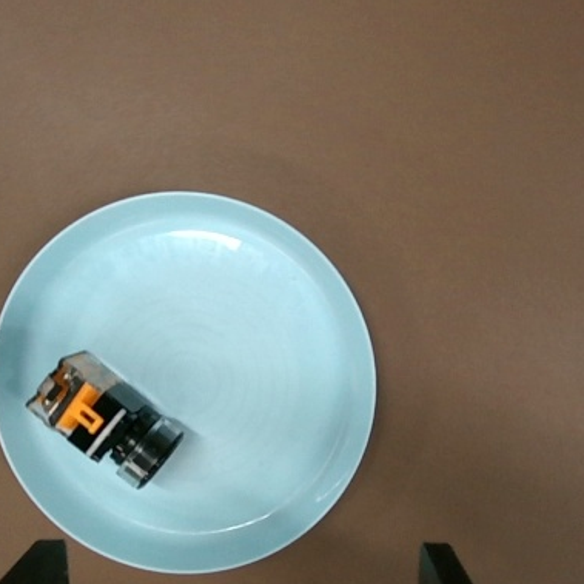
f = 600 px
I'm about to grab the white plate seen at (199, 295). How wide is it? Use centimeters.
18.6
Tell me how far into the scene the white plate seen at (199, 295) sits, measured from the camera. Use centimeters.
29.7
